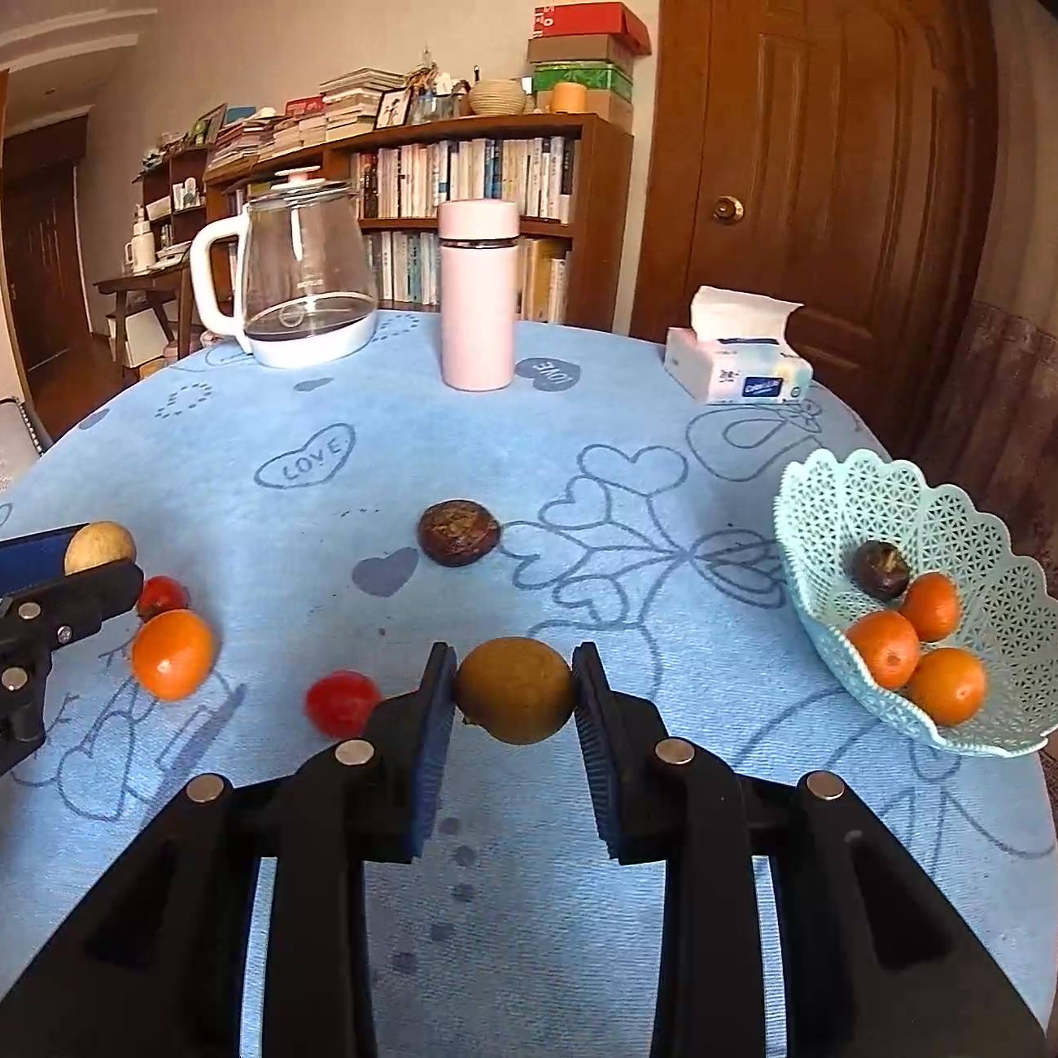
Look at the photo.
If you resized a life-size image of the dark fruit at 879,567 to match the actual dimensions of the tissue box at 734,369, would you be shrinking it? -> no
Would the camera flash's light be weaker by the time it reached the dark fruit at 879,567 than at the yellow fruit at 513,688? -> yes
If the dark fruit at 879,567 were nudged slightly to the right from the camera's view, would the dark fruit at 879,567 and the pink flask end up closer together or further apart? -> further apart
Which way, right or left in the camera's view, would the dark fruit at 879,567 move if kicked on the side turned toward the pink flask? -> right
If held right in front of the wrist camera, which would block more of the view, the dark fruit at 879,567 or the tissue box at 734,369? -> the tissue box
